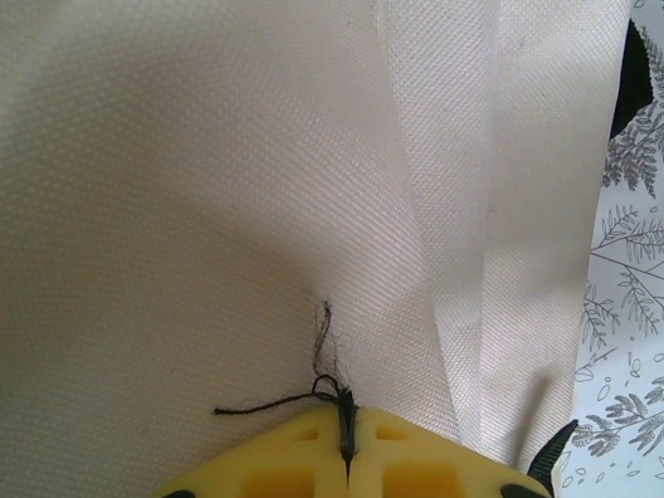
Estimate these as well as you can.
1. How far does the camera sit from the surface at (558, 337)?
approx. 150 millimeters
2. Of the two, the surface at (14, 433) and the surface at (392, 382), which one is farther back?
the surface at (392, 382)
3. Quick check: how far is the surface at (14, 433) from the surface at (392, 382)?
approx. 62 millimeters
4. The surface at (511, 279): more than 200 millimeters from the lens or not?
no
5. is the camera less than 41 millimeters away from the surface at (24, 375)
no
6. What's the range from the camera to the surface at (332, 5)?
approx. 81 millimeters
